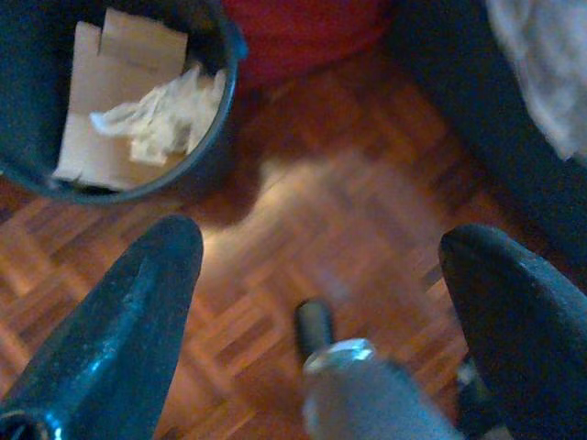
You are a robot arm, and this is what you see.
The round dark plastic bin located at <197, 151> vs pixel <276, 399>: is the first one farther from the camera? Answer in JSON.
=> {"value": false}
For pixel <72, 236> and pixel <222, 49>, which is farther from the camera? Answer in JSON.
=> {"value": "pixel <72, 236>"}
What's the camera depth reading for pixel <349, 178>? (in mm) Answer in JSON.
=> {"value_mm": 652}
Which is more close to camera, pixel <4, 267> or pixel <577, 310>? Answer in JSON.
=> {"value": "pixel <577, 310>"}
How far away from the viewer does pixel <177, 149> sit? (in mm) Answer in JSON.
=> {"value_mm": 479}
